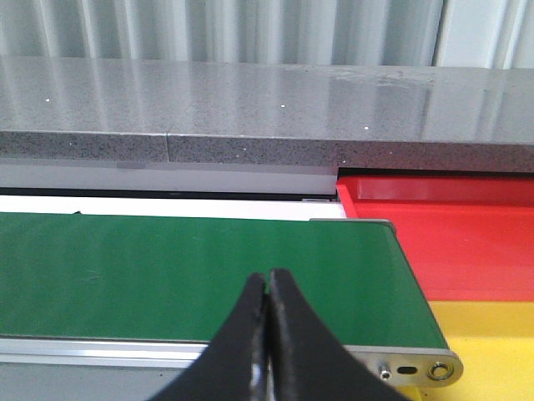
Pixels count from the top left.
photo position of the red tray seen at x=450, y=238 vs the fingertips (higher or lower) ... higher
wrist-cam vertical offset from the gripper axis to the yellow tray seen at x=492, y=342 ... down by 15.9 cm
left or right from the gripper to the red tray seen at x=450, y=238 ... right
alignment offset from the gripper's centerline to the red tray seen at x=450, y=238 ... right by 21.2 cm, down by 14.5 cm
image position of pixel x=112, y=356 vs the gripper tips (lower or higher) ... lower
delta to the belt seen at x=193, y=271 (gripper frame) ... left by 5.6 cm, down by 9.3 cm, forward by 17.0 cm
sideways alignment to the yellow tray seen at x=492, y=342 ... right by 18.1 cm
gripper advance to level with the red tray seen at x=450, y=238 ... 32.1 cm
